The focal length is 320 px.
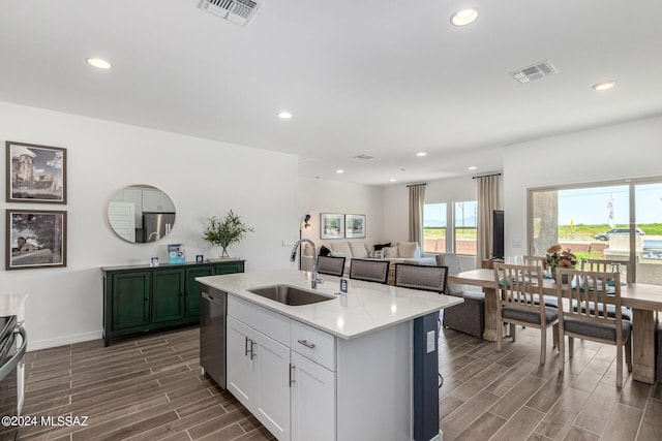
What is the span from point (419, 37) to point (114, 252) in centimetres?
417

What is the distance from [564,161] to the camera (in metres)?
4.59

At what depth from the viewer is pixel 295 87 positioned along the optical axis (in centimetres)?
303

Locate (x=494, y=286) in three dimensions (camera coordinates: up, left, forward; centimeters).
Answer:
(-73, -181, 356)

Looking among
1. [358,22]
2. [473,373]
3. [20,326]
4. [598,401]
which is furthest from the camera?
[473,373]

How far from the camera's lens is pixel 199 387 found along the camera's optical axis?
275 cm

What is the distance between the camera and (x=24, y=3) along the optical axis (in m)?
1.91

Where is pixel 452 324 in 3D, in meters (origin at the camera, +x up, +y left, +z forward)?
(-1.38, -1.60, 4.25)

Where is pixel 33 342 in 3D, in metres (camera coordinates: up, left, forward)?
(-1.35, 3.29, 3.57)

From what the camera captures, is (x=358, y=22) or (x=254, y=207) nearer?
(x=358, y=22)

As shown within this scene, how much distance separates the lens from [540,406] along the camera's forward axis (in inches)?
97.0

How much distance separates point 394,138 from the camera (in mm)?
4762

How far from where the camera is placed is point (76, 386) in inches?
109

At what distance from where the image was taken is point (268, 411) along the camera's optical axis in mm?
2025

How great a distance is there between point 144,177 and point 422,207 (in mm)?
7123

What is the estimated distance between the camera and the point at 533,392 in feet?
8.71

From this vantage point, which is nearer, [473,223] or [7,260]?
[7,260]

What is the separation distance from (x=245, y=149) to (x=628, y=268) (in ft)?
17.5

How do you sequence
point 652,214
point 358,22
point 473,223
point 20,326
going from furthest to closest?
point 473,223
point 652,214
point 358,22
point 20,326

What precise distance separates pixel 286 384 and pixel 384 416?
22.7 inches

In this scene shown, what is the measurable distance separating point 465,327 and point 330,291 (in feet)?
8.28

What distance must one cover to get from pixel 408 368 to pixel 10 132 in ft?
15.1

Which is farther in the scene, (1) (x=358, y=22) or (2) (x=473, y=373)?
(2) (x=473, y=373)
